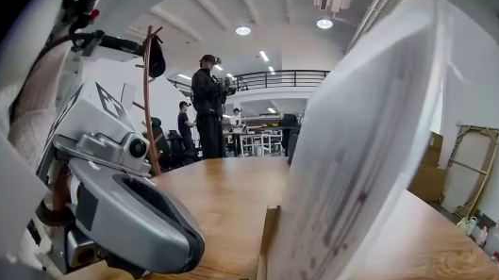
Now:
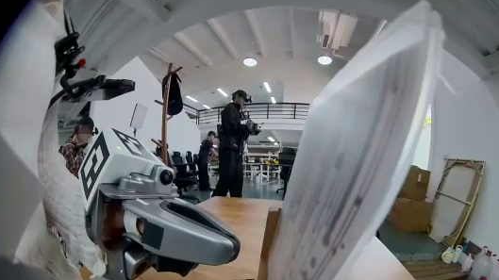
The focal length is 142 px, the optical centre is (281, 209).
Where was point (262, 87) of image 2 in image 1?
[259, 56]
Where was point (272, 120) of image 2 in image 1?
[271, 89]
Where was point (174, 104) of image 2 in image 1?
[156, 67]
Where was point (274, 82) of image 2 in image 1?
[272, 50]
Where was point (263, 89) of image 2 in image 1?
[260, 58]
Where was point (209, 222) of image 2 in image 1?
moved
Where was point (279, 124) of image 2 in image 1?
[279, 93]
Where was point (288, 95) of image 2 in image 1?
[286, 62]
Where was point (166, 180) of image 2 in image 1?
moved
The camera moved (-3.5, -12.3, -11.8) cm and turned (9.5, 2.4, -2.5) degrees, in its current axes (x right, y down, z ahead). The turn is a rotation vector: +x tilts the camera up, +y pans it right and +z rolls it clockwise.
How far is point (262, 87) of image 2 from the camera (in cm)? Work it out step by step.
Match in image 1: (259, 56)
Lens distortion: too large to triangulate
Depth by eye ≈ 526.1 cm
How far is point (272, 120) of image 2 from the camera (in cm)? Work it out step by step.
Match in image 1: (271, 89)
Lens distortion: too large to triangulate
Depth by eye ≈ 544.8 cm
